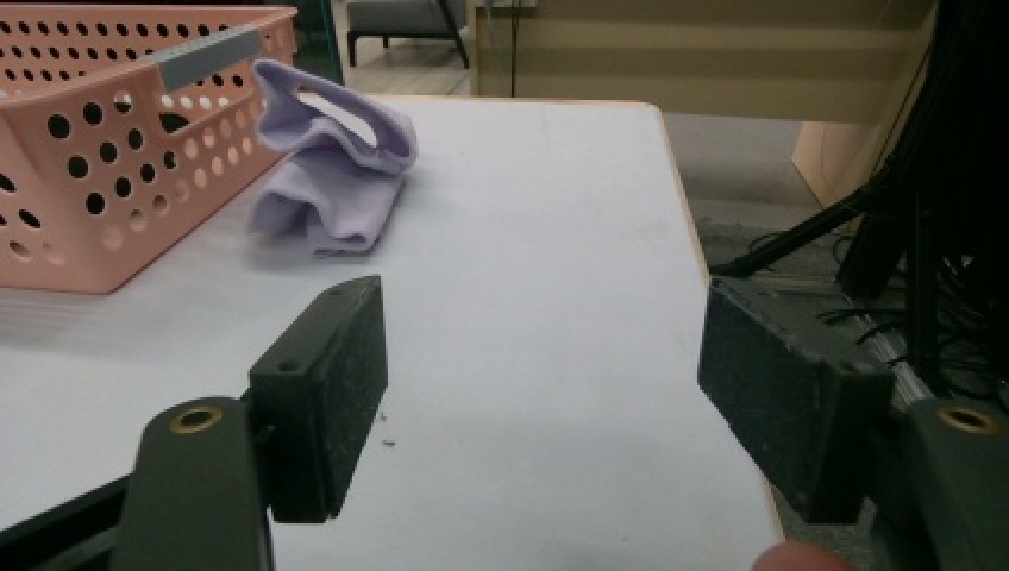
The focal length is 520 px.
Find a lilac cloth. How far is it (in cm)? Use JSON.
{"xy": [331, 191], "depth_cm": 24.3}
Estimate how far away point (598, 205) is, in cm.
27.7
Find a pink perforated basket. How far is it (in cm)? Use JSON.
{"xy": [132, 101], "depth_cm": 21.2}
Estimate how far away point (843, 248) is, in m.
1.45
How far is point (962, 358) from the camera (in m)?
1.07
